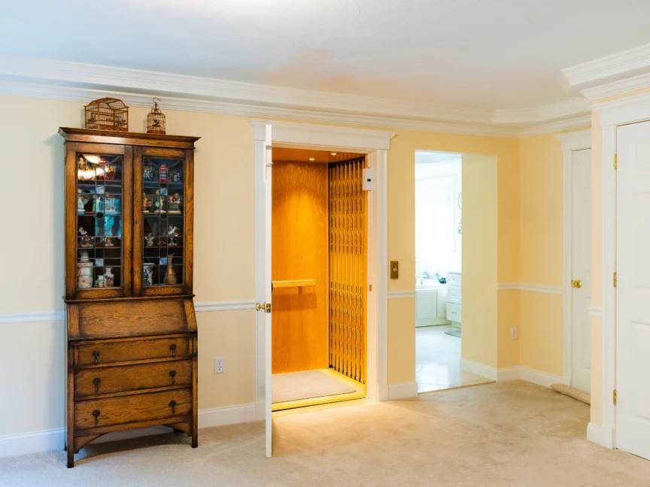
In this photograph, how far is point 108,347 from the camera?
3.41 metres

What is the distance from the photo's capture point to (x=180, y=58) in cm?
338

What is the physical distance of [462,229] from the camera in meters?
5.73

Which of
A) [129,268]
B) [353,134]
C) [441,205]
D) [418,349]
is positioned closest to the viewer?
[129,268]

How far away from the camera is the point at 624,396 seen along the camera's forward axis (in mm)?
3604

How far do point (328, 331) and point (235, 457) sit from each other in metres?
2.28

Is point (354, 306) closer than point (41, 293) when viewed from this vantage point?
No

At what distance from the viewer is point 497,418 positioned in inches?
167

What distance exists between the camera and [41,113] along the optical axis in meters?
3.63

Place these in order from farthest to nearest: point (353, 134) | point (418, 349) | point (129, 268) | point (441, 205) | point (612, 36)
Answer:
point (441, 205), point (418, 349), point (353, 134), point (129, 268), point (612, 36)

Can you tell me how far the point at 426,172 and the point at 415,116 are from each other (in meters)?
4.18

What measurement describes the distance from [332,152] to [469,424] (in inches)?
93.9

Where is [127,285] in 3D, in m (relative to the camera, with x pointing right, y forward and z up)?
(-1.26, 3.58, -0.27)

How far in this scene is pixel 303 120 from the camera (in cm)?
440

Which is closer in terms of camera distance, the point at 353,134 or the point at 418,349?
the point at 353,134

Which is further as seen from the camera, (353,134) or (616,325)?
(353,134)

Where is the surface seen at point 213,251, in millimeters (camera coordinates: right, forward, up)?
(-817, 4098, -58)

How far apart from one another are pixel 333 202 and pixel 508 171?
1.69 meters

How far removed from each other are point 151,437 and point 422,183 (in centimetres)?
649

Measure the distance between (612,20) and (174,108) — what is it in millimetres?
2765

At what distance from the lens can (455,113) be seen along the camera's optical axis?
476cm

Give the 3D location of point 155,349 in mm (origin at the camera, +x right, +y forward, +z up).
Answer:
(-1070, 3533, -671)

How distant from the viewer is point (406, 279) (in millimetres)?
4844
